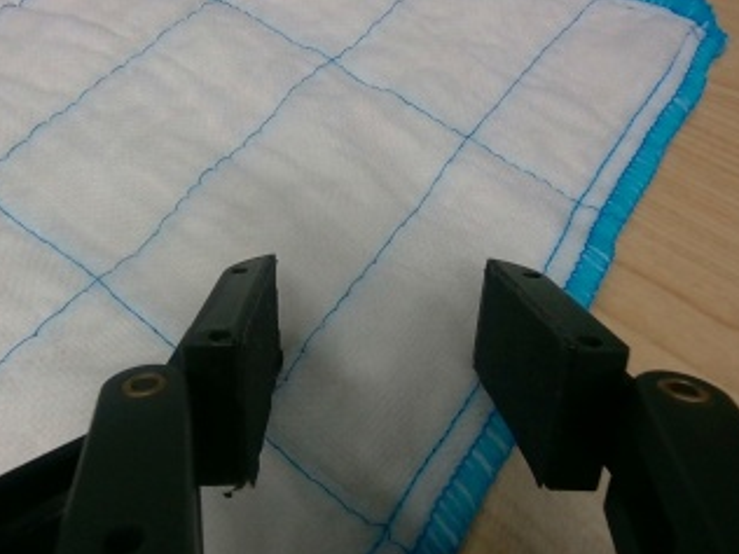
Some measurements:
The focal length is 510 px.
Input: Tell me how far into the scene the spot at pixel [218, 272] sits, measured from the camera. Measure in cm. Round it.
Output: The camera is 12 cm from the spot at pixel [218, 272].
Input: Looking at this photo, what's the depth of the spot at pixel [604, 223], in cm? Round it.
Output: Close to 14 cm.
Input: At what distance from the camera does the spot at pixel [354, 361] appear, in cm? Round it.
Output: Looks like 11 cm.
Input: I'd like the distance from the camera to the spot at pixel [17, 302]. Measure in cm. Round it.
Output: Somewhere near 11 cm.
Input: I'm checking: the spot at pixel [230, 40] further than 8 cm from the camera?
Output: Yes.
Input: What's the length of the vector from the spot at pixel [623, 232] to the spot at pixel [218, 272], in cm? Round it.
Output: That's roughly 10 cm.
